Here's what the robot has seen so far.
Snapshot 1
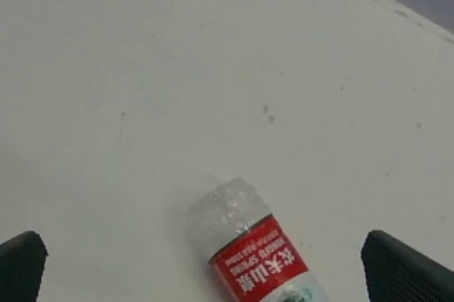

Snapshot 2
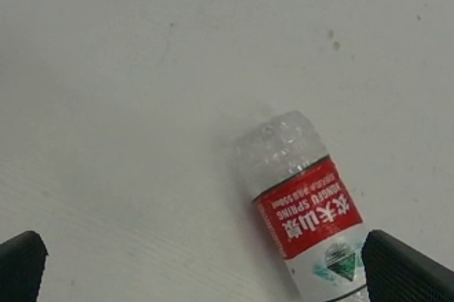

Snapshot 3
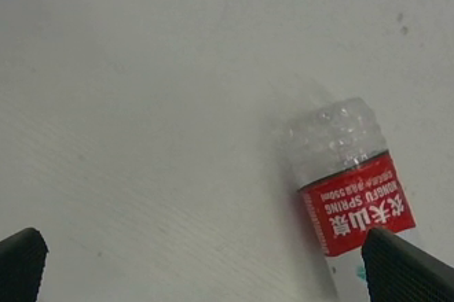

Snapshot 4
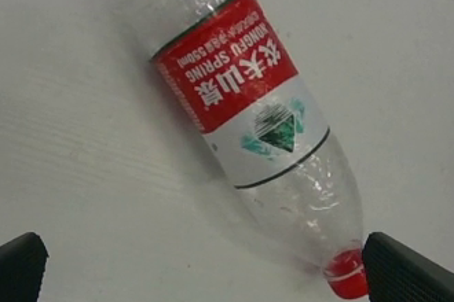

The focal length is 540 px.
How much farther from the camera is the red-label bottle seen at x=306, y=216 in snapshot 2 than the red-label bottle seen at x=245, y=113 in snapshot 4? 8.8 centimetres
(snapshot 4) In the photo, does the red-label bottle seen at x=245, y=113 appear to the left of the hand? No
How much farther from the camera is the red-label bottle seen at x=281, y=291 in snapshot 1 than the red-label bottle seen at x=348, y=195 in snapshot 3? 6.8 centimetres
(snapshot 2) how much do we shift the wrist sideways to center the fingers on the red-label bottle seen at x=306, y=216 Right 6.1 centimetres
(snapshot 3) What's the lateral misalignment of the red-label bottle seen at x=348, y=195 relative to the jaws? Right 8.3 centimetres
